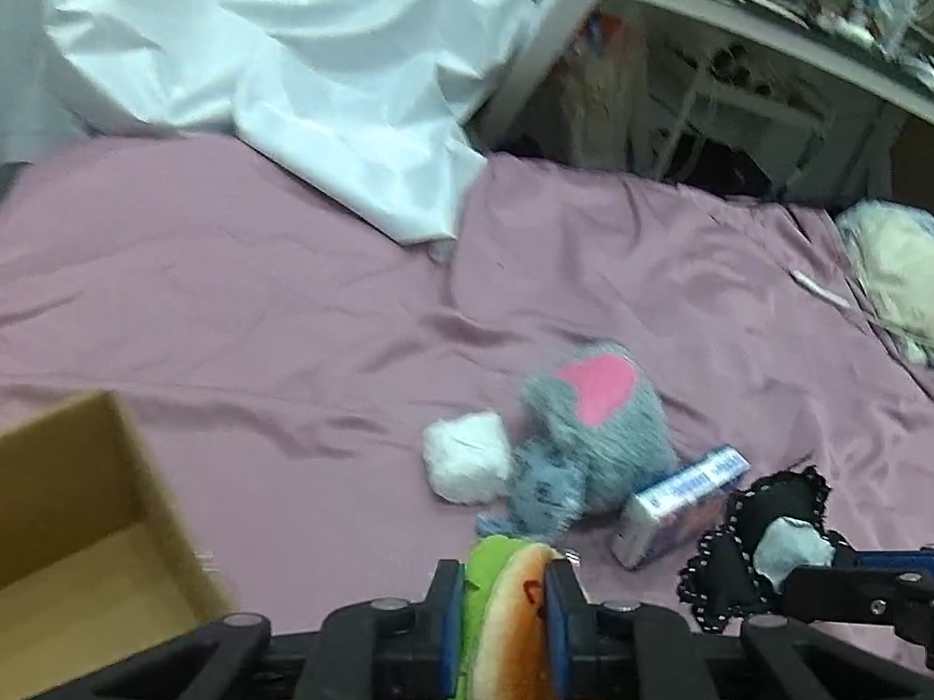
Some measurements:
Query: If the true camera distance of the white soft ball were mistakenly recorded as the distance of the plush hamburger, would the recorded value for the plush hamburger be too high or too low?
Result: Too high.
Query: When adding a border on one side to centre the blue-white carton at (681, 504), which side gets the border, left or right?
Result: Right.
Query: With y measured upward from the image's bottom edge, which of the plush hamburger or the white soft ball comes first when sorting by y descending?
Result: The white soft ball.
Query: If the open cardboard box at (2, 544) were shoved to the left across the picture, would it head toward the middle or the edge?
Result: The edge.
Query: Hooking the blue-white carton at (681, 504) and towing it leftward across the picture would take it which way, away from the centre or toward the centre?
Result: Toward the centre.
